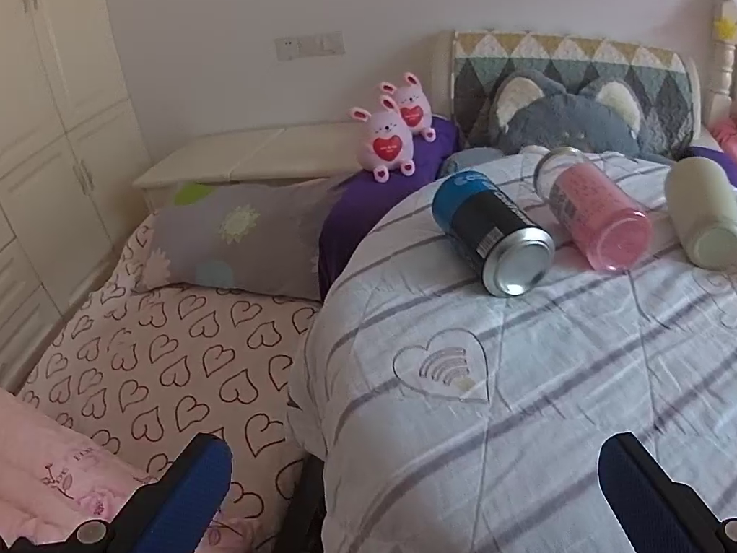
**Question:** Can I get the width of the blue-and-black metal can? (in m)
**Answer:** About 0.060 m.

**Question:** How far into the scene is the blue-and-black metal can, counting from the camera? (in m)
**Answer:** About 0.330 m.

